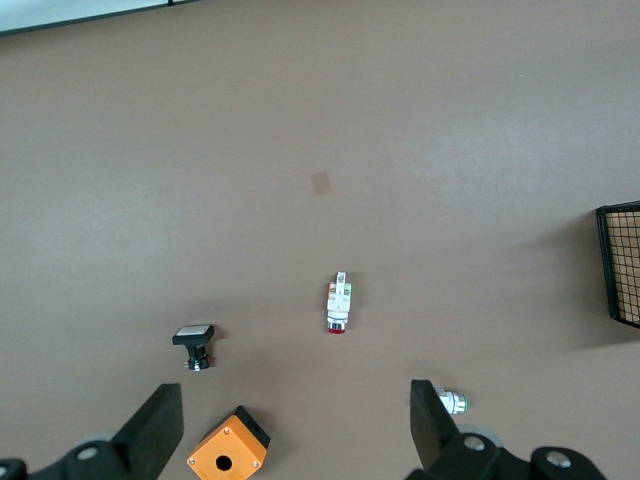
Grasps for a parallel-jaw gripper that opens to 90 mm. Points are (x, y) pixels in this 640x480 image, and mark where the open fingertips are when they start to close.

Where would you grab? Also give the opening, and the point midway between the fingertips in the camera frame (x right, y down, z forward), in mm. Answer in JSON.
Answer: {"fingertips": [[171, 334], [218, 346]], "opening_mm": 71, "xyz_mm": [-184, 138, 556]}

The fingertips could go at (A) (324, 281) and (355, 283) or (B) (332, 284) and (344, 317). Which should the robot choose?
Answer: A

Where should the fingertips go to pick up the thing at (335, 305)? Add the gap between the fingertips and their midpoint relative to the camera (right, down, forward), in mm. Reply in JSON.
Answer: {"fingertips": [[321, 299], [356, 302]], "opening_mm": 49, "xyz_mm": [22, 79, 542]}

